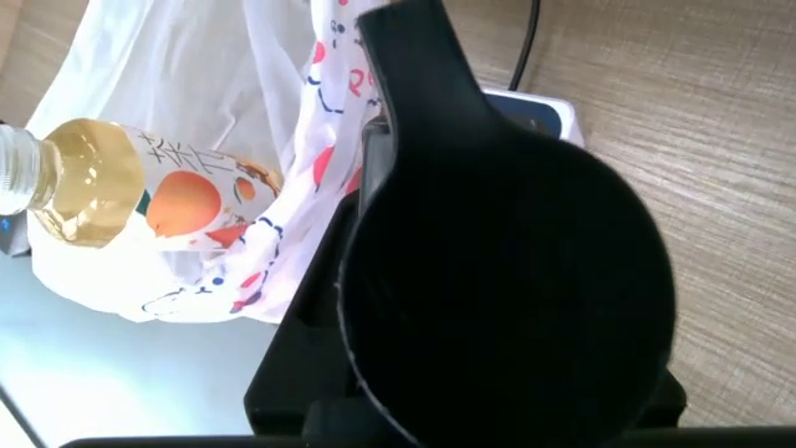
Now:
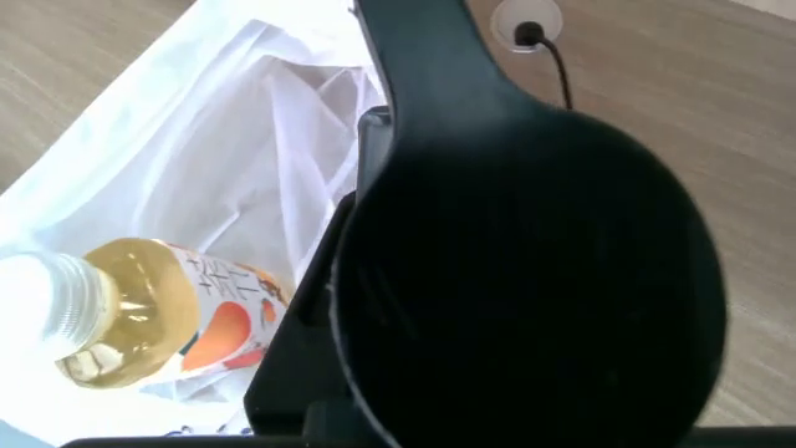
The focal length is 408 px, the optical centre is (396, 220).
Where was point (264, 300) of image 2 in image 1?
[239, 178]
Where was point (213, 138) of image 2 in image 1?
[197, 51]
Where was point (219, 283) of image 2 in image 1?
[177, 157]
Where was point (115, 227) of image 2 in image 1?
hidden
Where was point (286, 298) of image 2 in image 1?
[275, 184]
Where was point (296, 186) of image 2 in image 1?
[274, 78]
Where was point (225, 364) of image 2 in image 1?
[210, 236]
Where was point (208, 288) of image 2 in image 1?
[159, 157]
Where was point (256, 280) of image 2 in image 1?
[234, 163]
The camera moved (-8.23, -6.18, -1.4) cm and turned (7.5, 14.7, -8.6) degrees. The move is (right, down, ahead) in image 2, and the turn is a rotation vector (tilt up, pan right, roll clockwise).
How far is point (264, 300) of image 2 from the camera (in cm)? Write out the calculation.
Same point in image 1: (239, 178)
Lens distortion: small
Corrected for the turn = (239, 178) rotated by (-7.5, -14.7, 8.6) degrees = (111, 195)
Parallax in x = 111 - 264 = -153 px
Pixels from centre = 111 - 396 = -285 px
Depth = (focal length × move right - pixels from centre × move ahead) / parallax = (408 × (-8.23) - (-285) × (-1.4)) / (-153) = (-3357.84 - 399) / (-153) = -3756.84 / (-153) = 24.6 cm
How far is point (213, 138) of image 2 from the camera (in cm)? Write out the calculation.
Same point in image 1: (197, 51)
Lens distortion: small
Corrected for the turn = (197, 51) rotated by (-7.5, -14.7, 8.6) degrees = (91, 50)
Parallax in x = 91 - 213 = -122 px
Pixels from centre = 91 - 396 = -305 px
Depth = (focal length × move right - pixels from centre × move ahead) / parallax = (408 × (-8.23) - (-305) × (-1.4)) / (-122) = (-3357.84 - 427) / (-122) = -3784.84 / (-122) = 31.0 cm
